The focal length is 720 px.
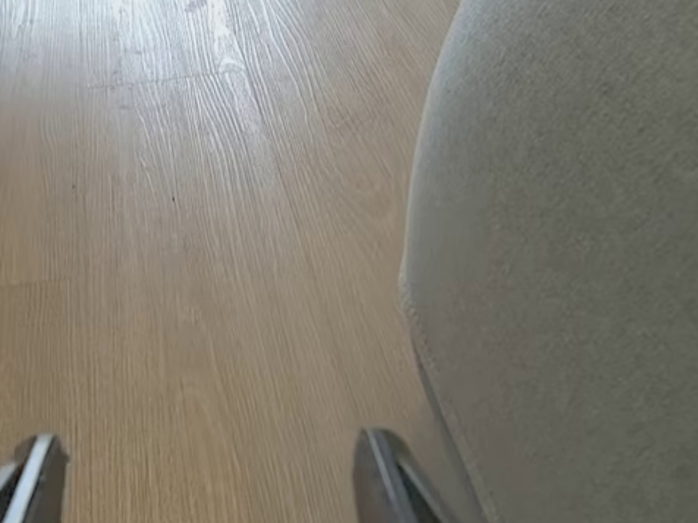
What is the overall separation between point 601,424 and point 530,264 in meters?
0.059

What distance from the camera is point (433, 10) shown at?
87.0 centimetres

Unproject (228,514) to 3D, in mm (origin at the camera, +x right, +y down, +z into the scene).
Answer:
(-69, 148, 408)

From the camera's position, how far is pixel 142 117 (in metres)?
0.705

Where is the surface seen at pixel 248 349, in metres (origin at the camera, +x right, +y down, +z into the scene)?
(-0.069, 0.061, 0.501)

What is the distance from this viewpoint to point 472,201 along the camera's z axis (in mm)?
294

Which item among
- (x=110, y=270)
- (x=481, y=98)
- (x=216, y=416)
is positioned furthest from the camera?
(x=110, y=270)

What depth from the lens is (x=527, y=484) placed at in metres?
0.273

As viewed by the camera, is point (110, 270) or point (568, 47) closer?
point (568, 47)

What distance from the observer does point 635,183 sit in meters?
0.212

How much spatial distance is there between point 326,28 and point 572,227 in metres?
0.657

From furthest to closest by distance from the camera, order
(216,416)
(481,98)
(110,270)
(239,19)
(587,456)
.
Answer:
(239,19), (110,270), (216,416), (481,98), (587,456)

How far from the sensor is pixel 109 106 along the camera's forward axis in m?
0.720

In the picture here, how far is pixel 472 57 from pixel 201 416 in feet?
0.906

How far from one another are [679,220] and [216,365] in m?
0.347

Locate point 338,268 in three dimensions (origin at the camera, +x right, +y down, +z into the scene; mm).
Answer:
(-9, 6, 564)

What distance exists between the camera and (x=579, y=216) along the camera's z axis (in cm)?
23.2

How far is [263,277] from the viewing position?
0.553 metres

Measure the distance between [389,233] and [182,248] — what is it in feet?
0.537

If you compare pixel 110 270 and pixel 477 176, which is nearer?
pixel 477 176

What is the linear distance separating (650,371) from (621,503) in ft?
0.141

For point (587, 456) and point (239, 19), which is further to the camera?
point (239, 19)

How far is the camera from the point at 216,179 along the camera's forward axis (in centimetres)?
63.9
